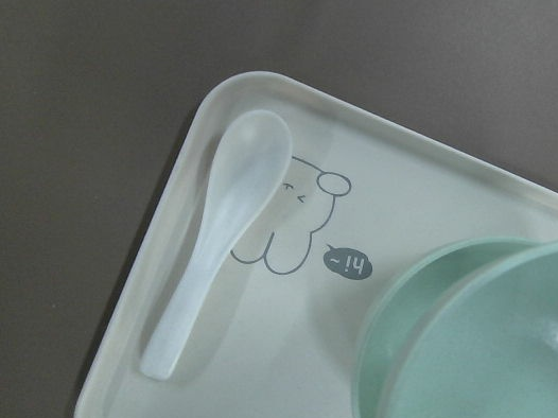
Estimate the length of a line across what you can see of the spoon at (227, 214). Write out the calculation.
Physical span ~ 14.5 cm
Edge pixels: (157, 379), (271, 112)
Span in the image = sqrt((271 - 157)**2 + (379 - 112)**2) = 290 px
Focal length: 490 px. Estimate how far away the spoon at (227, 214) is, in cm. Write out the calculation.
Distance = focal length * physical span / span in the image = 490 * 14.5 / 290 = 24.5 cm
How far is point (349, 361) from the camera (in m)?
0.27
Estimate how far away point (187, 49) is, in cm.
25.8
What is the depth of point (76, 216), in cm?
25.1
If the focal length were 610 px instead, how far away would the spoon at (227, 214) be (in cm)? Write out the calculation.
Distance = focal length * physical span / span in the image = 610 * 14.5 / 290 = 30.5 cm
